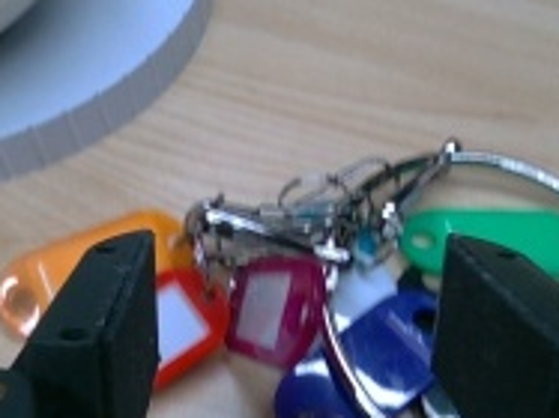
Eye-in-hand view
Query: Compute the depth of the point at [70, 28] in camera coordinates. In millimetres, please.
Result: 192 mm
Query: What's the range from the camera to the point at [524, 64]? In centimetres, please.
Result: 21.0 cm
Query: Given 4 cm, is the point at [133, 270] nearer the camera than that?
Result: no
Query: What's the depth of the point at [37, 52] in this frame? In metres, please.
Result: 0.186 m
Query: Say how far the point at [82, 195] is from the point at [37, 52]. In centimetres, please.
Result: 4.5 cm
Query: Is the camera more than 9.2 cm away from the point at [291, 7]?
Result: yes
